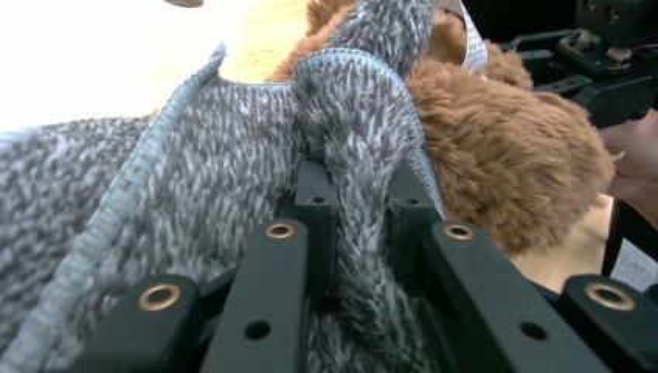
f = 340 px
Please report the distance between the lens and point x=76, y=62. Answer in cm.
Close to 27.1 cm.
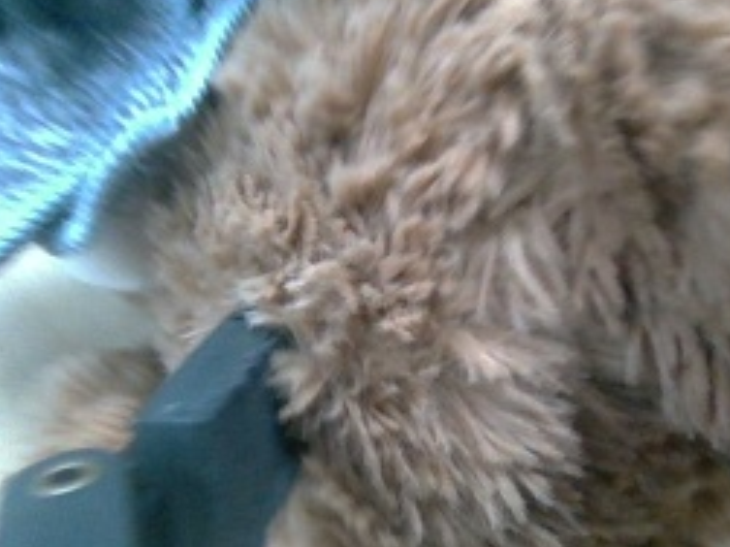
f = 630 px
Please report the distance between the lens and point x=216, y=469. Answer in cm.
Close to 7.3 cm.
